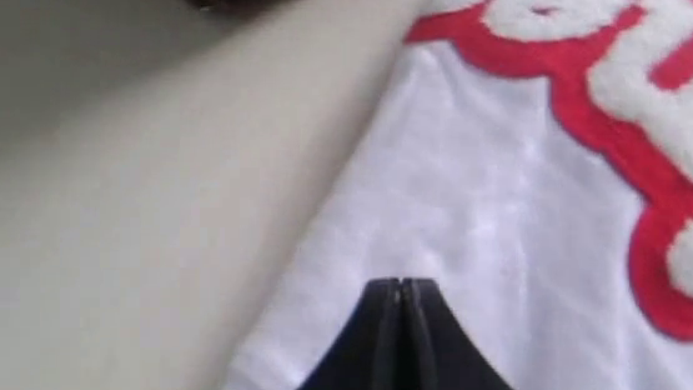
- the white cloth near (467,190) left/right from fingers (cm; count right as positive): 1.9
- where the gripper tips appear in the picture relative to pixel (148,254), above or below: below
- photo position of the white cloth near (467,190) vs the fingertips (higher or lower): higher
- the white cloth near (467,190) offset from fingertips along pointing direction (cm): 6.6
